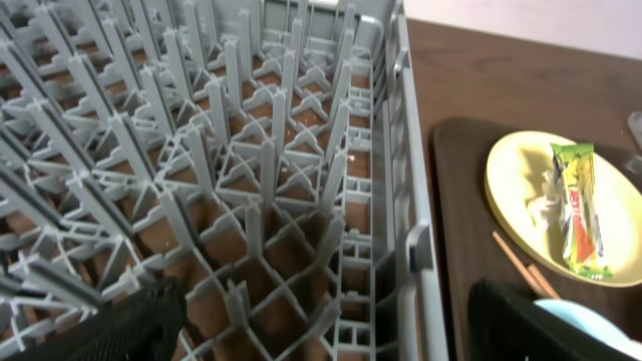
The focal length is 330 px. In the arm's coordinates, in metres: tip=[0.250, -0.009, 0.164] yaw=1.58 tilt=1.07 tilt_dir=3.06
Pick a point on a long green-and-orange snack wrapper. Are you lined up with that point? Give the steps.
Long green-and-orange snack wrapper: pixel (574, 178)
Going straight down, the gripper lands at: (284, 359)
Offset right in the picture ≈ 0.272 m
Offset up in the picture ≈ 0.159 m
Picture right, in the arm's axes = (cos(yaw), sin(yaw)) = (cos(1.58), sin(1.58)) = (-0.009, 1.000)
Picture up, in the arm's axes = (-sin(yaw), cos(yaw)) = (-1.000, -0.009)
Move = offset right × picture right + offset up × picture up = 0.272 × (-0.009, 1.000) + 0.159 × (-1.000, -0.009) = (-0.161, 0.271) m
New position = tip + move = (0.250, -0.009) + (-0.161, 0.271) = (0.089, 0.262) m
Distance to move = √((-0.161)² + 0.271²) = 0.315 m
Lined up (within 0.02 m)? 0.315 ≥ 0.02, so no
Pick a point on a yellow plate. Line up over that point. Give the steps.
Yellow plate: pixel (520, 158)
Going straight down, the gripper lands at: (284, 359)
Offset right in the picture ≈ 0.257 m
Offset up in the picture ≈ 0.212 m
Picture right, in the arm's axes = (cos(yaw), sin(yaw)) = (cos(1.58), sin(1.58)) = (-0.009, 1.000)
Picture up, in the arm's axes = (-sin(yaw), cos(yaw)) = (-1.000, -0.009)
Move = offset right × picture right + offset up × picture up = 0.257 × (-0.009, 1.000) + 0.212 × (-1.000, -0.009) = (-0.214, 0.255) m
New position = tip + move = (0.250, -0.009) + (-0.214, 0.255) = (0.036, 0.246) m
Distance to move = √((-0.214)² + 0.255²) = 0.333 m
Already lined up (within 0.02 m)? 0.333 ≥ 0.02, so no
